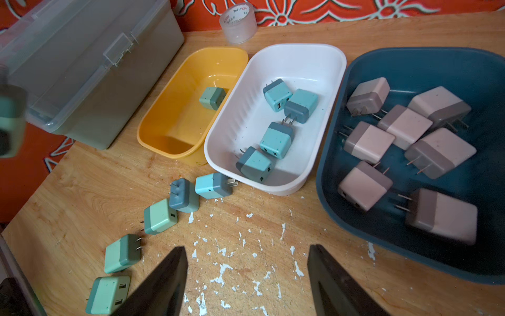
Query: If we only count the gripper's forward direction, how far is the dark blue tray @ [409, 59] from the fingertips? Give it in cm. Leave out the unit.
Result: 21.1
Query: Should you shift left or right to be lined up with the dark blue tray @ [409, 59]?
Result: right
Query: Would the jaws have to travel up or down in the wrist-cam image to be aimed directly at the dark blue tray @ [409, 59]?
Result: up
